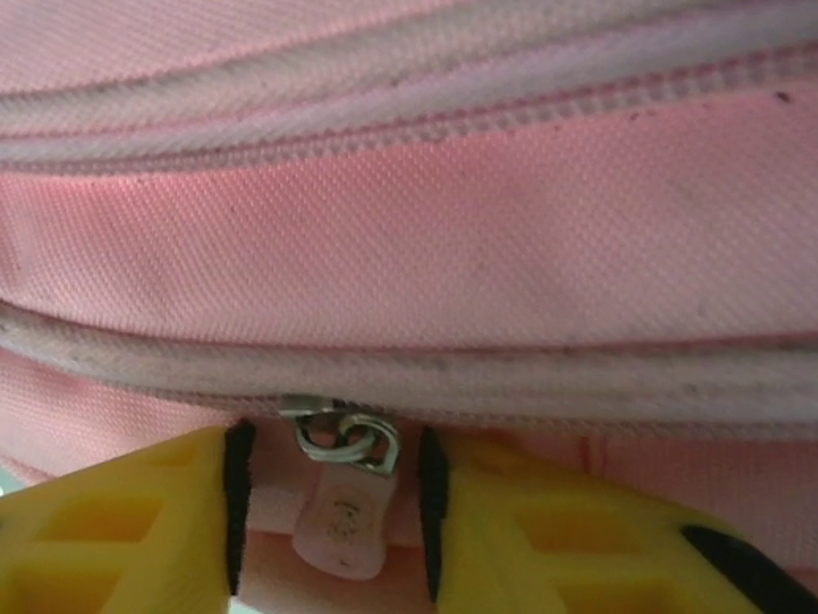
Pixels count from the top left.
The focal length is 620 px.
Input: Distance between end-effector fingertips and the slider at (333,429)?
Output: 1.6 cm
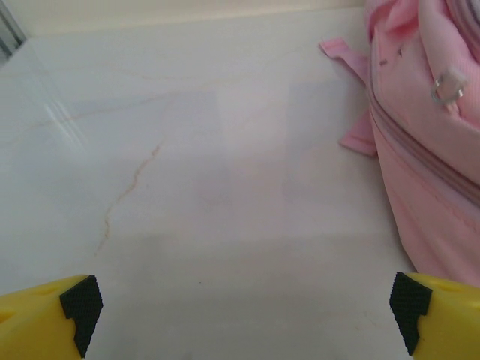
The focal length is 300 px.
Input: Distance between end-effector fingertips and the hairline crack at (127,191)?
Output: 13.8 cm
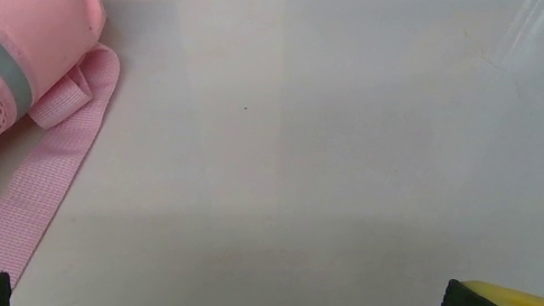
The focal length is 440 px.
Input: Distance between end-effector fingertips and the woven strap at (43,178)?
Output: 12.8 cm
